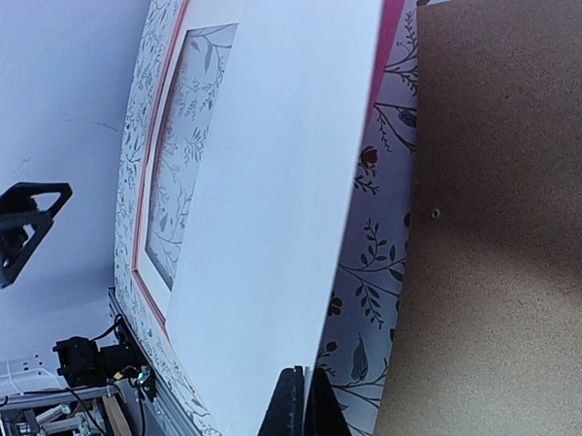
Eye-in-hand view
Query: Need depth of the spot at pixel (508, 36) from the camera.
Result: 0.115 metres
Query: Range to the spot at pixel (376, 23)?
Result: 0.167 metres
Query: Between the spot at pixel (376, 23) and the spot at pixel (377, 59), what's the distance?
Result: 0.024 metres
